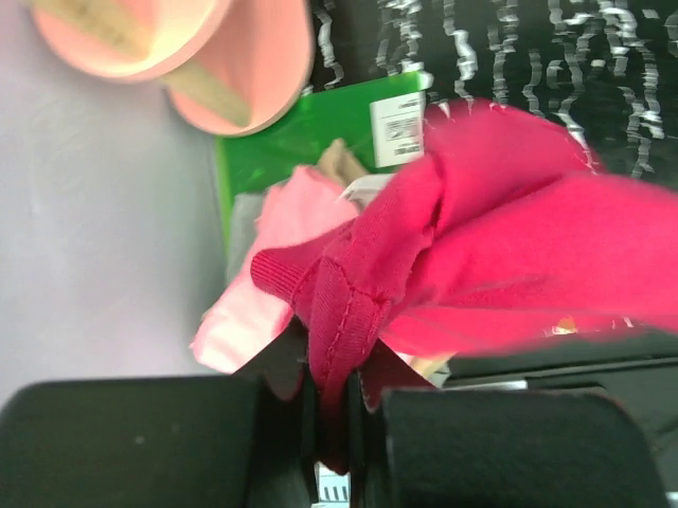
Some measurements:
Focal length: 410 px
Measured from the camera, the point at (378, 369) is 8.6 cm away.
The point at (478, 242) has a depth from the camera of 12.9 cm.
The z-distance from the camera to the point at (630, 34) is 39.0 cm.
From the lens, the point at (87, 367) is about 31.9 cm away.
